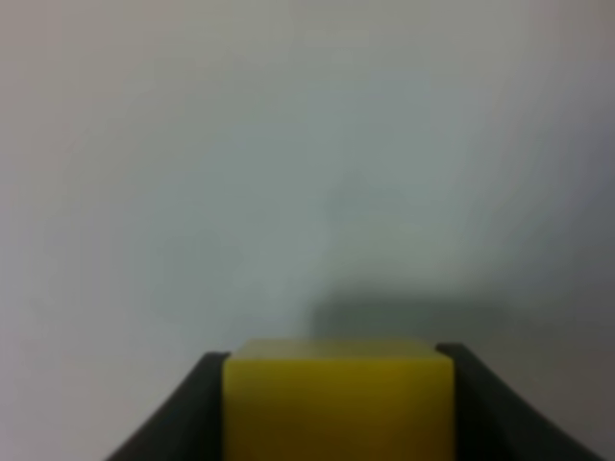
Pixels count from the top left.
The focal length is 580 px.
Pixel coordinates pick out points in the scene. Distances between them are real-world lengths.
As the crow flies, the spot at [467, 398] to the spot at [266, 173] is 9 cm.
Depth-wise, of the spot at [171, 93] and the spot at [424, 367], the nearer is the spot at [424, 367].
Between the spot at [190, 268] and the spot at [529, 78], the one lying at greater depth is the spot at [190, 268].
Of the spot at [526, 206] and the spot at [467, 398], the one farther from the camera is the spot at [526, 206].
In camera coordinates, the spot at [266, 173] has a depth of 17 cm.
